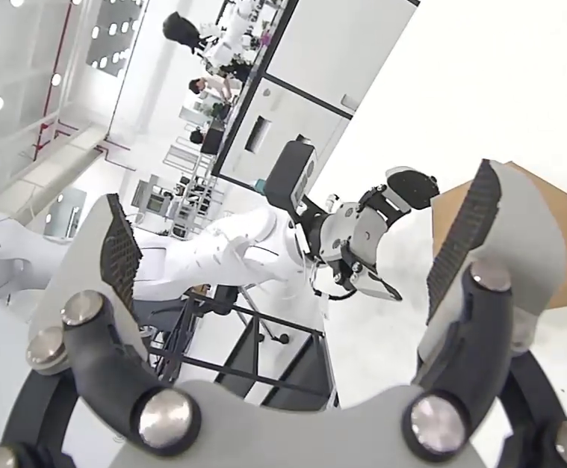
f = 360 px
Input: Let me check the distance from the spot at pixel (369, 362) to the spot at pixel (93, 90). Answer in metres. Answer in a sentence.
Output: Going straight from the spot at pixel (369, 362) to the spot at pixel (93, 90) covers 6.633 m.
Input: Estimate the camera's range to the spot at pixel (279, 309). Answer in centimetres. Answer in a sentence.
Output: Relative to the camera, the spot at pixel (279, 309) sits at a depth of 259.8 cm.
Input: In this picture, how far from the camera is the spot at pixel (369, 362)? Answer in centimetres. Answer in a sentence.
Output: Relative to the camera, the spot at pixel (369, 362) sits at a depth of 46.0 cm.
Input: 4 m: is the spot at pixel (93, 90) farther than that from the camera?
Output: Yes.
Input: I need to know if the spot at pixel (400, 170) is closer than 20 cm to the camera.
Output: No.
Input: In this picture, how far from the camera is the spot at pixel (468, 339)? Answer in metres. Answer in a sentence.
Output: Seen from the camera, the spot at pixel (468, 339) lies at a depth of 0.070 m.
